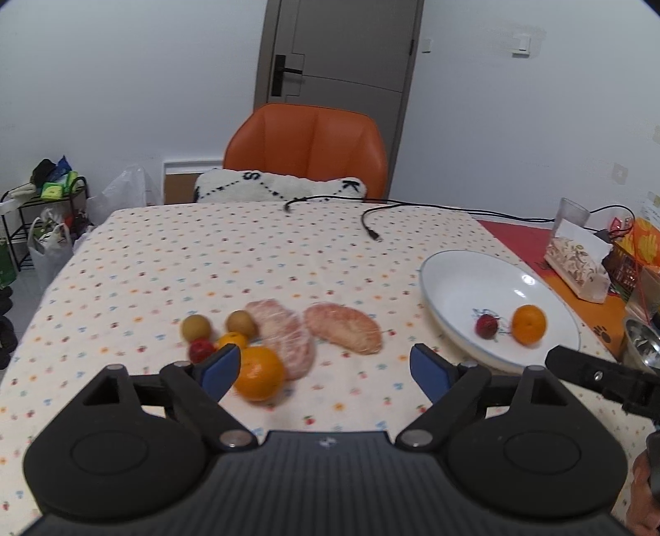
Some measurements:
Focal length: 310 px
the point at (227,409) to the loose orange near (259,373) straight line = 0.040 meters
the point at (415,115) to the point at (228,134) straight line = 1.041 meters
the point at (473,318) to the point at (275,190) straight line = 0.624 meters
